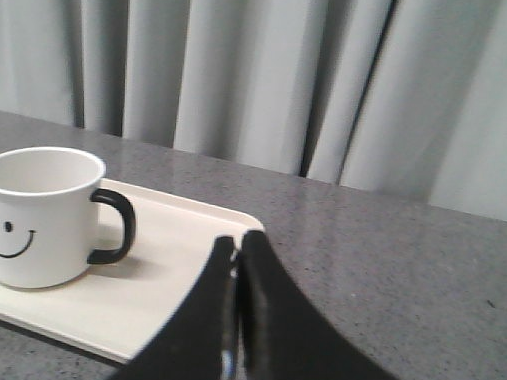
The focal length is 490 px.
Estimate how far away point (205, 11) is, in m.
0.630
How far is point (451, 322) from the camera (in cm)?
41.4
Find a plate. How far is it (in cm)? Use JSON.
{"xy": [170, 287], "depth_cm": 41.1}
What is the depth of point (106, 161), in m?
0.643
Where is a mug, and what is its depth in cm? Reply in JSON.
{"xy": [37, 218], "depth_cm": 36.0}
